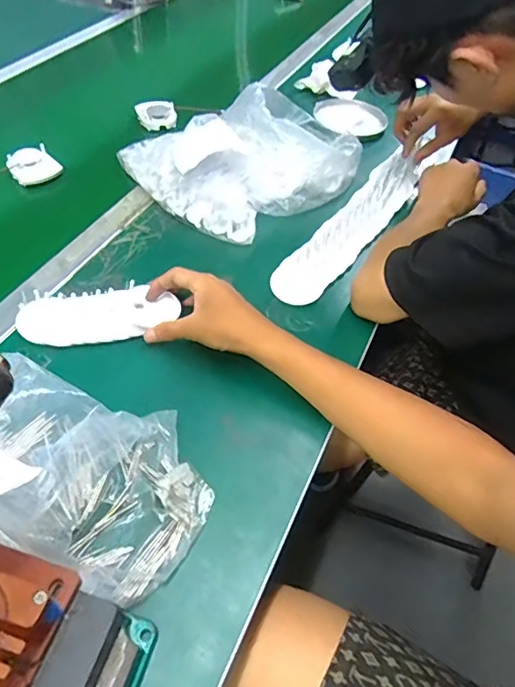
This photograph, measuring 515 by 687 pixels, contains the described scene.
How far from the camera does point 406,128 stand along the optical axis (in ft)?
2.429

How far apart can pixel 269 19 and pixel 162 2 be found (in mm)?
523

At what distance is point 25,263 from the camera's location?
0.756m

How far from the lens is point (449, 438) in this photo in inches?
17.00

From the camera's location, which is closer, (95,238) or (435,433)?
(435,433)

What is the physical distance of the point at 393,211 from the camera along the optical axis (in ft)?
2.336

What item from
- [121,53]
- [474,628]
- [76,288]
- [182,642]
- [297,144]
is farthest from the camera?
[121,53]

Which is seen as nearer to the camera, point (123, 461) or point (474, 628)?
point (123, 461)

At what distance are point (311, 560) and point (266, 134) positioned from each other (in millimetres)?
884

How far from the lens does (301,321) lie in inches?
22.93

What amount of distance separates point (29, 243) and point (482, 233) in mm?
615

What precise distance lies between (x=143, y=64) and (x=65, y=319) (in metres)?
1.102

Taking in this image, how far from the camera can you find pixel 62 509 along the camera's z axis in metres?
0.418

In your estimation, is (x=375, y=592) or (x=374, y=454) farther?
(x=375, y=592)

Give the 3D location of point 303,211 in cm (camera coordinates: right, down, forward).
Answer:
(6.4, -18.5, 71.6)

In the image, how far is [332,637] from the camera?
1.542ft

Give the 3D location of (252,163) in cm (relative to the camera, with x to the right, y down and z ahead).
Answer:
(-0.7, -24.2, 69.0)

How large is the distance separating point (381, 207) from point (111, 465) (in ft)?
1.602

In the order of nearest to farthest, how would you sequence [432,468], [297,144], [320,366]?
[432,468], [320,366], [297,144]

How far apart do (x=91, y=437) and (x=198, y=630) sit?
0.603ft

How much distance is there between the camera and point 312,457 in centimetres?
46.5

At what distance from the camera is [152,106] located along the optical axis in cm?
84.4

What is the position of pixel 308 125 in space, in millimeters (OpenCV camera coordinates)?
(83, -361, 846)
